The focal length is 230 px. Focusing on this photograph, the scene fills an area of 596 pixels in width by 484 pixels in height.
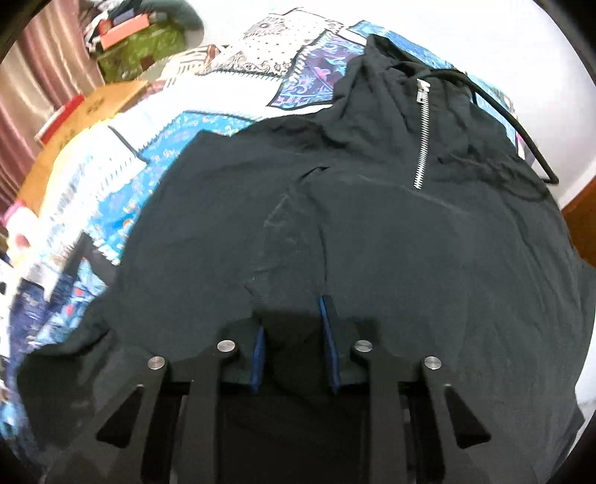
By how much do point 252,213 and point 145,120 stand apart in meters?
0.30

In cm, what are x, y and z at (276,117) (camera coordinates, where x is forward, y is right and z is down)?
(21.7, -1.5, -13.7)

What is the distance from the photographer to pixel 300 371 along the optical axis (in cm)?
10.4

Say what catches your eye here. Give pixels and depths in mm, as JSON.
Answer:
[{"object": "silver half zip", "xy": [424, 133], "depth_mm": 163}]

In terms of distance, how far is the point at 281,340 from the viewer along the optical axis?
110 millimetres

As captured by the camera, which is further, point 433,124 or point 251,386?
point 433,124

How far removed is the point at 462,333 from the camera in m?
0.10

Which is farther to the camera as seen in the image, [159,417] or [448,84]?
[448,84]

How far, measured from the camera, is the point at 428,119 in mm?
159

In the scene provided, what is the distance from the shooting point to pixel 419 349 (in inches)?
3.95

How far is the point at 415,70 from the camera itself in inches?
7.57

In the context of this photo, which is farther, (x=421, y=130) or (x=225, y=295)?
(x=421, y=130)

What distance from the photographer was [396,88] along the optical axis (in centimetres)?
17.3

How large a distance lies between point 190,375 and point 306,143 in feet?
0.67

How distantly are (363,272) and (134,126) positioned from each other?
1.241 ft

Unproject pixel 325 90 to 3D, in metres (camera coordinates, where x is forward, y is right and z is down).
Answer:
(0.271, 0.049, -0.223)

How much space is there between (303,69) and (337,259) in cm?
33.6

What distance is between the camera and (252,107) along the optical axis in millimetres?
296
